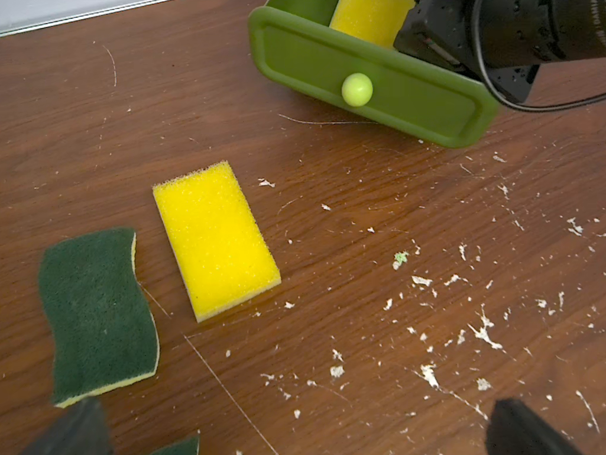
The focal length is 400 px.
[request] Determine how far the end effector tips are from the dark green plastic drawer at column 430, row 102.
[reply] ~258mm
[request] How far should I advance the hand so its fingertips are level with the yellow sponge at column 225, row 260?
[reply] ~189mm
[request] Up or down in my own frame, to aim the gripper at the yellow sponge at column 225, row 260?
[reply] down
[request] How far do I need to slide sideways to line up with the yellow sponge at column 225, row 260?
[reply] left by 54mm
